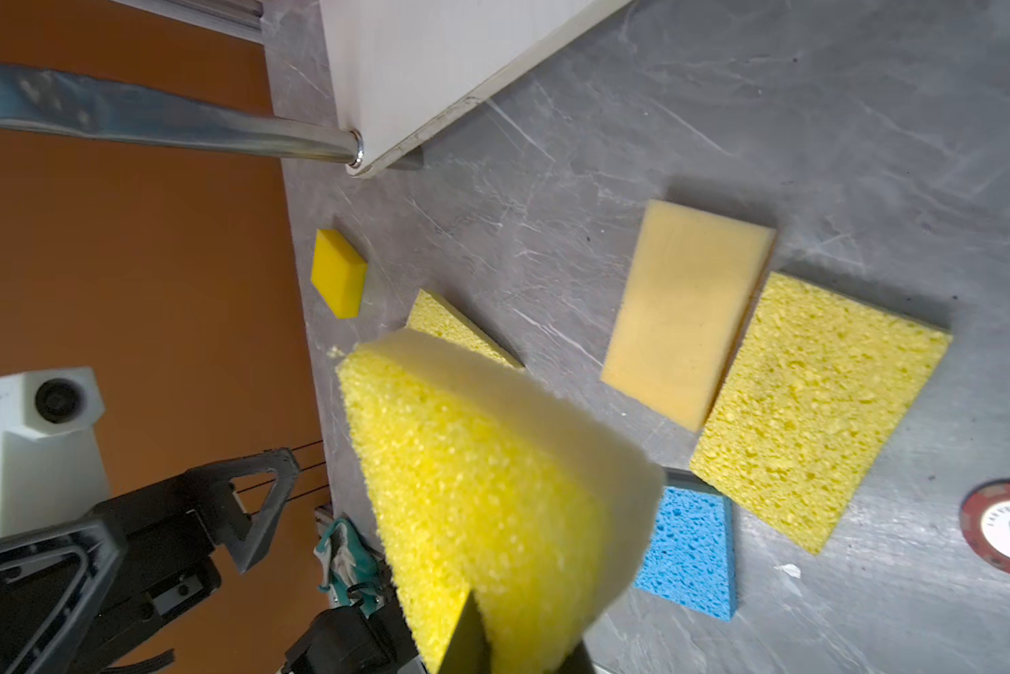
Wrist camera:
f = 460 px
Nearer to camera: the yellow sponge at (831, 369), or the blue rectangular sponge at (687, 572)? -> the yellow sponge
If I'm looking through this camera, how far away is the pale sponge at (447, 451) (inches)? -> 3.1 inches
camera to the small yellow block at (339, 267) distance pls
(in inches) -> 21.1 inches
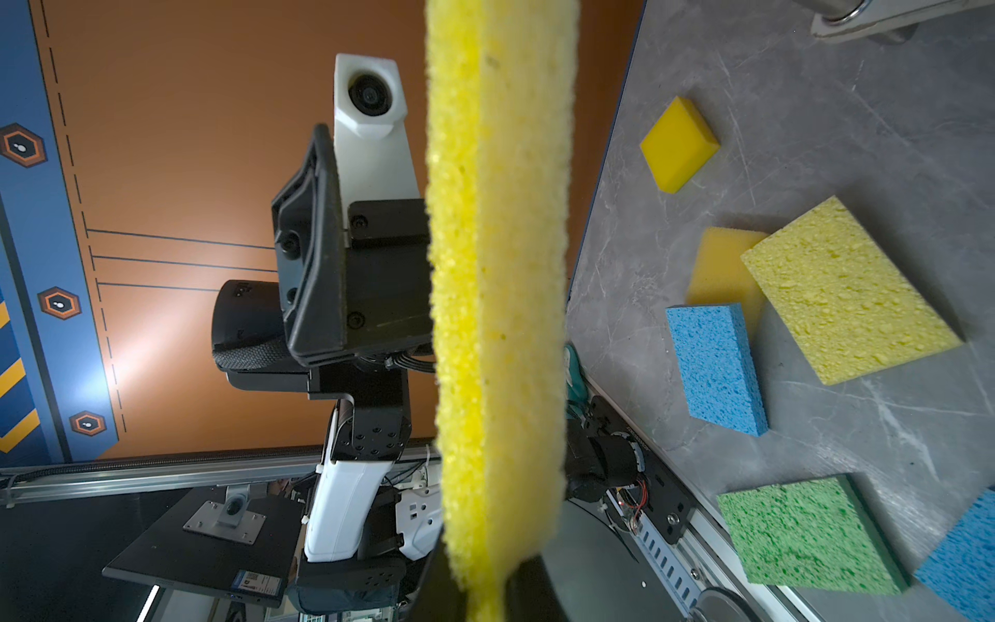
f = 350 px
Nearer to camera: the yellow sponge at (862, 322), or the blue rectangular sponge at (706, 329)? -> the yellow sponge
If I'm looking through this camera, how far away is the small yellow block at (679, 145) (inches)? -> 16.6 inches
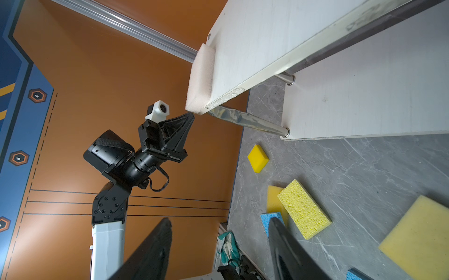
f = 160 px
Nearer to camera: the small yellow block at (258, 158), or the pale sponge at (201, 72)? -> the pale sponge
If I'm looking through this camera, how far away is the yellow sponge at (311, 220) (inches)? -> 15.6 inches
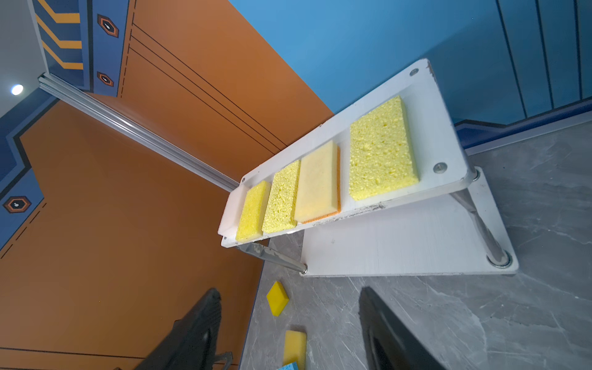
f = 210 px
Nearer to camera: the small yellow sponge at (383, 171), or the yellow-orange sponge at (278, 220)? -> the small yellow sponge
If I'm looking through this camera, how far away is the small yellow block at (278, 299) (inches)? -> 29.0 inches
